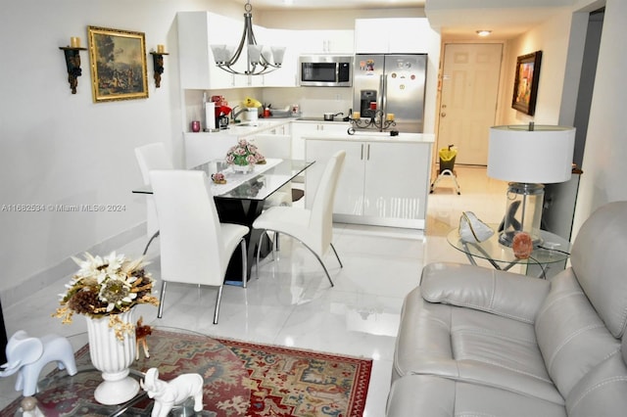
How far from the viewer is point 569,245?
304 cm

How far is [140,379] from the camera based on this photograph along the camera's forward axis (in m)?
1.99

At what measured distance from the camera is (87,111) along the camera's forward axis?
13.5 feet

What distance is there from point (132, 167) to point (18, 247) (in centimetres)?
143

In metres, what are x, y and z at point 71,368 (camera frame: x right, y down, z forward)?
(-0.96, 0.64, 2.01)

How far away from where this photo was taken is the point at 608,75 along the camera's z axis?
3305 millimetres

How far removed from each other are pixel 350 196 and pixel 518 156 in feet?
8.65

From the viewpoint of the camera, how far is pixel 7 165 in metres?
3.39

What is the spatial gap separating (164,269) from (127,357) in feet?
4.65

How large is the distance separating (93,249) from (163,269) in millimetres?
1343

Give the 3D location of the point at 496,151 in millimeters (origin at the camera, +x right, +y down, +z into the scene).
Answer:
(1034, -324, 2865)

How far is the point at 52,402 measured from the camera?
6.06 feet

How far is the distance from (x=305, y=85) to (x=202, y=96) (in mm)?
1971

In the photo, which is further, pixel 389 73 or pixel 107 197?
pixel 389 73

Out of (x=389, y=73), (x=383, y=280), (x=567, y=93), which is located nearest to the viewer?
(x=383, y=280)

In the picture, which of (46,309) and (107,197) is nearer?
(46,309)

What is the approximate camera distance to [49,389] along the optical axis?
1.92 m

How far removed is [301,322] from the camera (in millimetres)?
3254

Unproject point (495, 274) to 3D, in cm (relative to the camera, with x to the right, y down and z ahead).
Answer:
(91, 33, 253)

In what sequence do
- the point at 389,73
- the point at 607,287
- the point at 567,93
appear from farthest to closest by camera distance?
the point at 389,73
the point at 567,93
the point at 607,287

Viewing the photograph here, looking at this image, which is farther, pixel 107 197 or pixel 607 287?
pixel 107 197

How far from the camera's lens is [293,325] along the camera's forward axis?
3.22m

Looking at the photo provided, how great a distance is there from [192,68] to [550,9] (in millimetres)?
3686
